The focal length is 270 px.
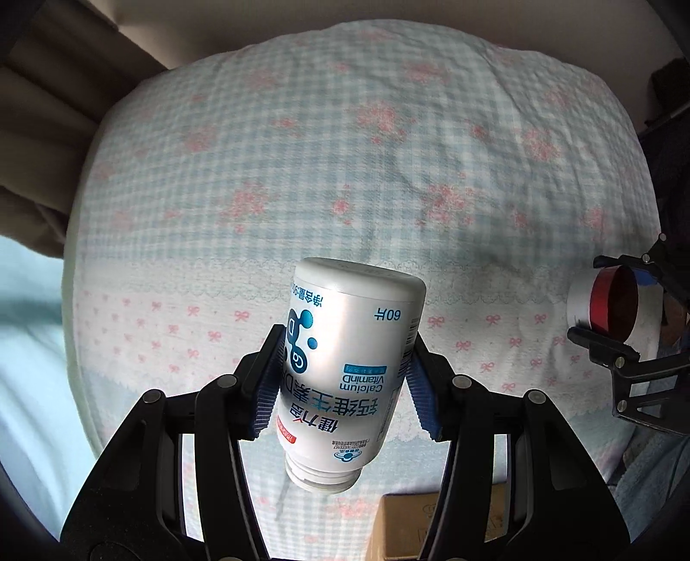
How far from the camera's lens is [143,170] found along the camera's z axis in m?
0.276

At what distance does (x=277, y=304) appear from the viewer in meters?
0.249

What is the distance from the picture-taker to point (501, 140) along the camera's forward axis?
23.7 centimetres

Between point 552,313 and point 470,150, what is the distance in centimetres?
20.0

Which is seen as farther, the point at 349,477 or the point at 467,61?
the point at 467,61

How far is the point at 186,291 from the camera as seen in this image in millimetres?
258

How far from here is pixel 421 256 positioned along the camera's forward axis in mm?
243

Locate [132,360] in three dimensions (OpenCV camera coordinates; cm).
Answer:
(-29.1, 13.1, 25.8)

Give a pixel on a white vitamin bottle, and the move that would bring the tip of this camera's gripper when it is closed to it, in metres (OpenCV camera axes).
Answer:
(349, 358), offset (0.002, -0.006, -0.052)

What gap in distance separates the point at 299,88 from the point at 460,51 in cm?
22.6

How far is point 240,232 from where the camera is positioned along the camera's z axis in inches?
10.13

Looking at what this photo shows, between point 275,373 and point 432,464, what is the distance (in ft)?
0.855

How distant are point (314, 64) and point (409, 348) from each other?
34.2 centimetres

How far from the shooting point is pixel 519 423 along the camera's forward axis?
60mm

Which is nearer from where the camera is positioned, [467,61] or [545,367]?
[545,367]

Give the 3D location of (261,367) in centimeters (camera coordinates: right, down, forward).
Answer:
(-2.9, 3.6, 8.5)

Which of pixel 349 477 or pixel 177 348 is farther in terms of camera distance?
pixel 177 348

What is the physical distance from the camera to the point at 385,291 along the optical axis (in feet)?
0.260
